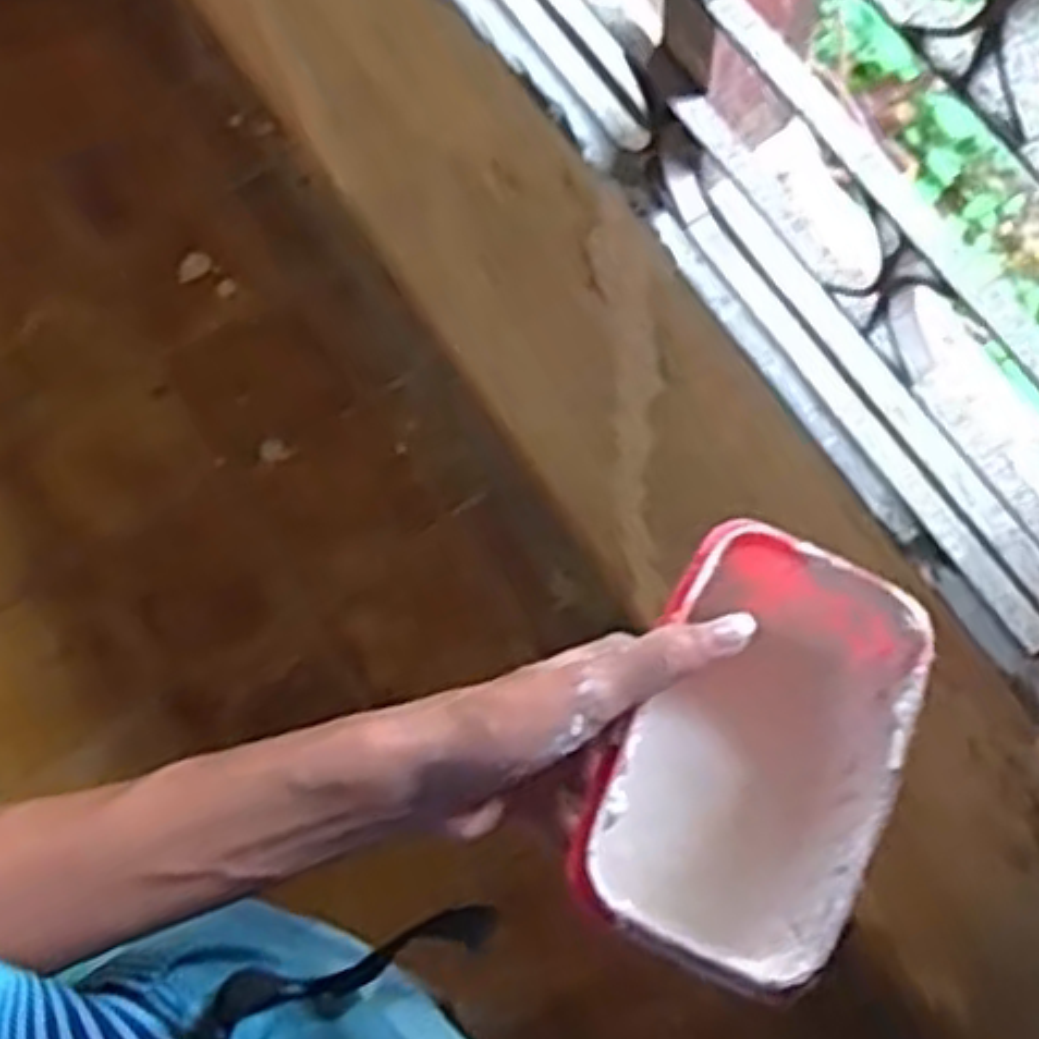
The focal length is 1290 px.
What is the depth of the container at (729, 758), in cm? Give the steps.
Edges: (847, 561), (675, 961)
Real size ≈ 16.6 cm
Size in the image = √((847 − 675)² + (961 − 561)²) = 435 px
Depth = focal length × real size ÷ size in the image = 1290 × 16.6 ÷ 435 = 49.2 cm
